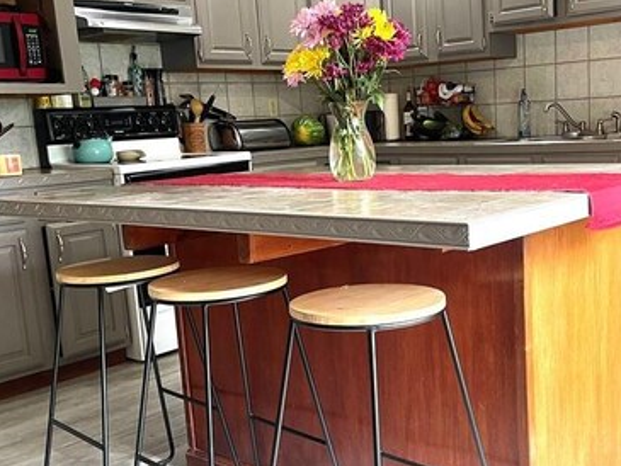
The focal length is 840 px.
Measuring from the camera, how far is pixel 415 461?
6.74ft

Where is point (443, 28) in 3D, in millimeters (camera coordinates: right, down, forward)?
(791, -1215, 5004)

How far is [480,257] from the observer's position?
6.10 feet

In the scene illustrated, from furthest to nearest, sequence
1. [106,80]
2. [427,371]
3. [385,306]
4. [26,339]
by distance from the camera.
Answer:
1. [106,80]
2. [26,339]
3. [427,371]
4. [385,306]

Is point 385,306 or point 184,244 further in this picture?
point 184,244

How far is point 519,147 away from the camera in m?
4.35

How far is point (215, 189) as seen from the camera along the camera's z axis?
2.53 metres

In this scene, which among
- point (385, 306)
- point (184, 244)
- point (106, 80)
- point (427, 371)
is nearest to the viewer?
point (385, 306)

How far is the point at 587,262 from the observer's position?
198 centimetres

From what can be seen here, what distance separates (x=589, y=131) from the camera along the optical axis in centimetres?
472

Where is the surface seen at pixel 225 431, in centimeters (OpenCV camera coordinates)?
(-26, 60, 255)

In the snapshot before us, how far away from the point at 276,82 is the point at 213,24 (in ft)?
2.66

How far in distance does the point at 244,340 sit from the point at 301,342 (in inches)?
16.3

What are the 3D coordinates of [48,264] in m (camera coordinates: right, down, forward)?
(-1.14, 0.14, 3.84)

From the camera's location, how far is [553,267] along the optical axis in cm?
186

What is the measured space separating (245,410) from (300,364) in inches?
13.9

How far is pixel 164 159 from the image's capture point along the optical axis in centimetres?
433

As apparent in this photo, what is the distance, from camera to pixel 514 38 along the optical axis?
4.99 meters

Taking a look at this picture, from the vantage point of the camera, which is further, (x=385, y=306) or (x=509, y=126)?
(x=509, y=126)

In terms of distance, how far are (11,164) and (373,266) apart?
7.67 feet

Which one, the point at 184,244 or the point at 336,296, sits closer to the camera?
the point at 336,296

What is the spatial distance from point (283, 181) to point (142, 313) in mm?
1687

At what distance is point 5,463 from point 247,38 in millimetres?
2849
